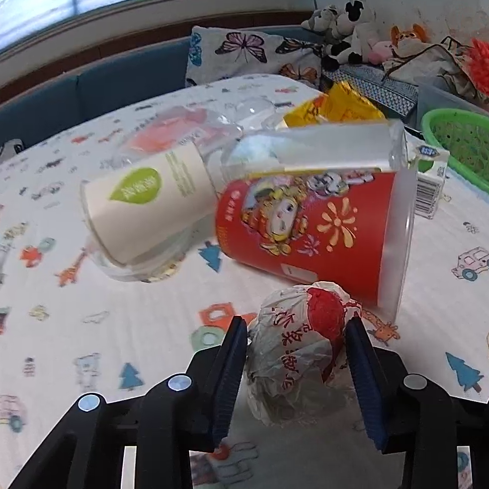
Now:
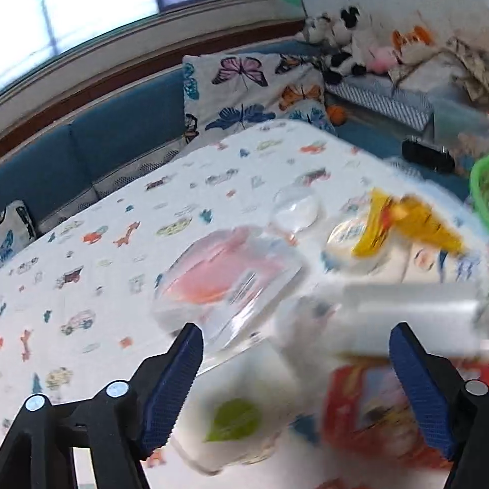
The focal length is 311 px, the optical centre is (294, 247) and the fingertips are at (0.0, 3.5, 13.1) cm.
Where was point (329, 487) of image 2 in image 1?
[217, 310]
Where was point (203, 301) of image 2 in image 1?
[152, 149]
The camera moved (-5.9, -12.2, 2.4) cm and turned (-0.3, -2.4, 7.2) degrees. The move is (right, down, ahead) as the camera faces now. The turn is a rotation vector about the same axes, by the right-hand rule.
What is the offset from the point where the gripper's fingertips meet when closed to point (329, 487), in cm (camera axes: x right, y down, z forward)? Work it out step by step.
Match in image 1: (217, 310)
Lens distortion: too large to triangulate
Depth by eye ≈ 16.6 cm
Right of the camera ≈ 2.5 cm
Down from the camera ≈ 16.5 cm
Offset = (right, down, depth) − fingertips = (2.5, 16.5, 16.6) − (0.0, 3.5, 13.1) = (2.5, 13.0, 3.5) cm
Would the fingertips close on that exact spot? no
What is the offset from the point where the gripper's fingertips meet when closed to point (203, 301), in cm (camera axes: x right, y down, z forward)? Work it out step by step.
Match in image 1: (152, 149)
Lens distortion: too large to triangulate
Depth by eye ≈ 24.4 cm
Right of the camera ≈ -7.4 cm
Down from the camera ≈ 4.4 cm
Offset = (right, down, depth) − fingertips = (-7.4, 4.4, 24.4) − (0.0, 3.5, 13.1) = (-7.4, 0.9, 11.3) cm
Would the fingertips close on that exact spot? no
